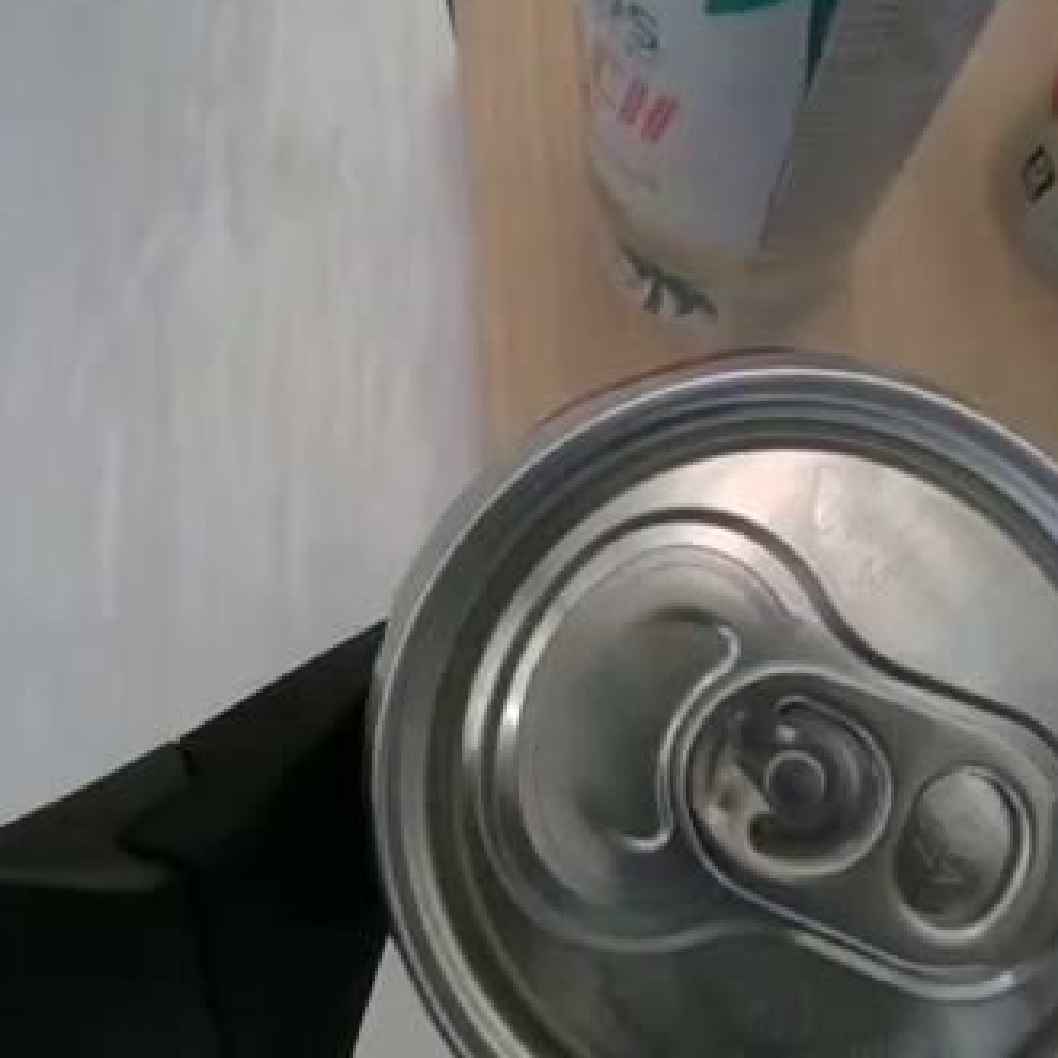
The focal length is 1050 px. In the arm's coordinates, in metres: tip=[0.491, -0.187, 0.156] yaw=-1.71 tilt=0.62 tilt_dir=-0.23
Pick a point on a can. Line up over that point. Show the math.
Can: pixel (793, 745)
Where the gripper would land: (763, 662)
Error right in the image: about -0.003 m
Error up in the image: about -0.008 m
Image right, in the arm's axes = (cos(yaw), sin(yaw)) = (cos(-1.71), sin(-1.71)) = (-0.139, -0.990)
Image up, in the arm's axes = (-sin(yaw), cos(yaw)) = (0.990, -0.139)
Move = error right * image right + error up * image up = -0.003 * (-0.139, -0.990) + (-0.008) * (0.990, -0.139) = (-0.008, 0.004) m
New position = tip + move = (0.491, -0.187) + (-0.008, 0.004) = (0.483, -0.183) m
Length of the move = sqrt((-0.008)^2 + 0.004^2) = 0.009 m
Lined up to begin with (within 0.02 m)? 0.009 < 0.02, so yes
